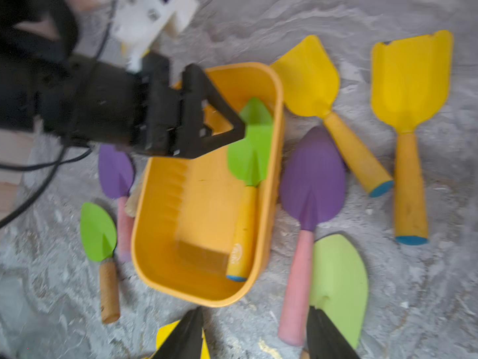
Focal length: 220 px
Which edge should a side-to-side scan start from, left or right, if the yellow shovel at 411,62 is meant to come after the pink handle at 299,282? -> Left.
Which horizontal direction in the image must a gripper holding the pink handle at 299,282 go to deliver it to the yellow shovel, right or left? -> Right.
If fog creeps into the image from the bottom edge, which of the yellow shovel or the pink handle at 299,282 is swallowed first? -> The pink handle.
